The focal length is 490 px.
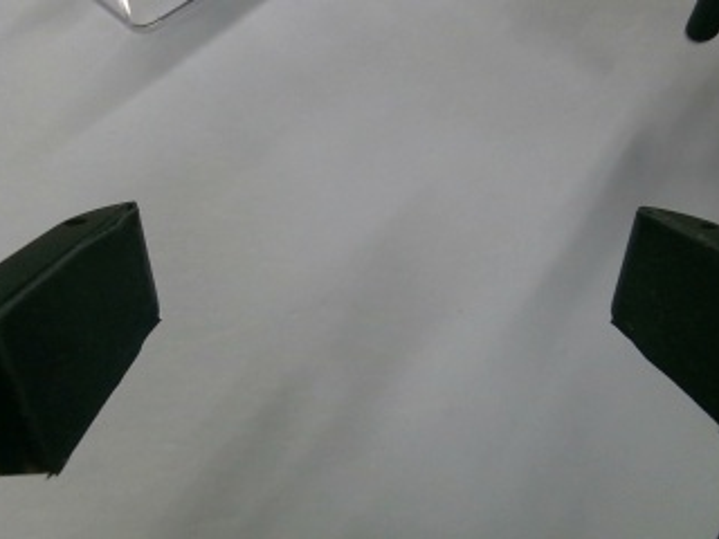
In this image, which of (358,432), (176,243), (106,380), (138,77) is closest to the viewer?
(106,380)

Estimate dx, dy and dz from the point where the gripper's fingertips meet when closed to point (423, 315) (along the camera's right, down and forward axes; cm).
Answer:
(1.9, 2.1, 7.1)

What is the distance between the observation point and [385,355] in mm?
171

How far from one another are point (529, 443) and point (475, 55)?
0.177 meters

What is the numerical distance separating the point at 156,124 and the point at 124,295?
0.477 ft

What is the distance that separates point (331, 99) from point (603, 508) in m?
0.188

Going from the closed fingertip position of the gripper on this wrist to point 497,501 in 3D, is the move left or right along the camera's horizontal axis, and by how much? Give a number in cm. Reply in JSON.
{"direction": "right", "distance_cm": 4.0}

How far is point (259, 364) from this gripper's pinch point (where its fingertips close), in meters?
0.080

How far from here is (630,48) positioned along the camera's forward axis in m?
0.245

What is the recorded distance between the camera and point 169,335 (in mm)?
168

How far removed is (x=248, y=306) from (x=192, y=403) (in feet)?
0.123

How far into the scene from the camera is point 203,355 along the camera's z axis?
166 millimetres

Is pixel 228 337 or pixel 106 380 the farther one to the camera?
pixel 228 337

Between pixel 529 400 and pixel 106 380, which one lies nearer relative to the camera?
pixel 106 380

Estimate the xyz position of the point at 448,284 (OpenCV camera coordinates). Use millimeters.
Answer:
(33, 6, 184)

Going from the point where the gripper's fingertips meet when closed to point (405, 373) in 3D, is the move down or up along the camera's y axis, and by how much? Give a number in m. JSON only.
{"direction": "down", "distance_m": 0.041}

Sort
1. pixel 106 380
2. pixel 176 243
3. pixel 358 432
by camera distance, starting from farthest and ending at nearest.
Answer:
pixel 176 243
pixel 358 432
pixel 106 380

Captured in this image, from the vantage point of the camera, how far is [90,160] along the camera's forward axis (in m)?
0.195

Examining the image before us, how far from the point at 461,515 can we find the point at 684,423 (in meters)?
0.086

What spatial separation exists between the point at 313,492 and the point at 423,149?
0.141 meters

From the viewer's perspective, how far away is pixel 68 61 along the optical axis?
21.5cm

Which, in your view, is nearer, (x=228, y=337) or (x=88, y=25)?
(x=228, y=337)

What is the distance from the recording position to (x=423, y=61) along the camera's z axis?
0.231 m

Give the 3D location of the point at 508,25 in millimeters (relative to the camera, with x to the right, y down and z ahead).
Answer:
(75, -123, 245)

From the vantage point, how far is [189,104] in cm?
21.0

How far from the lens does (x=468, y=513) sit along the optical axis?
6.01 inches

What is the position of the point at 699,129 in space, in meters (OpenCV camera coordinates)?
(0.159, -0.066, 0.227)
